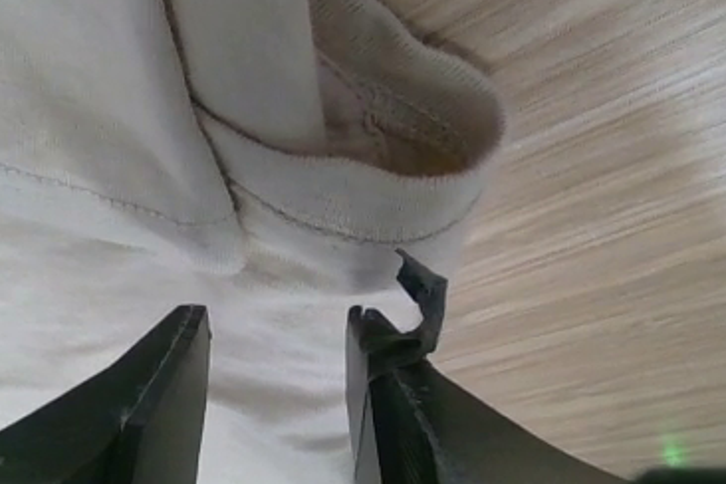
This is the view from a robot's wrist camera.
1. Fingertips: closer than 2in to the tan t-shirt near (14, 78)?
Nope
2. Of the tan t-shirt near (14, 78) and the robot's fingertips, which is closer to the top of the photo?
The tan t-shirt near (14, 78)
